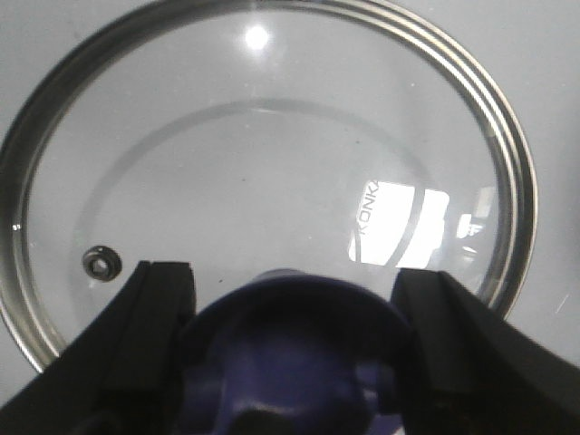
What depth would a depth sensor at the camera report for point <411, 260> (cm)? 20.4 cm
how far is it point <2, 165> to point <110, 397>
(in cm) 12.5 cm
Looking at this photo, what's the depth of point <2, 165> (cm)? 16.3 cm
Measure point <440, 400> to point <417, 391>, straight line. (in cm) 0.7 cm
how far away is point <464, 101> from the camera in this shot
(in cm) 18.5 cm
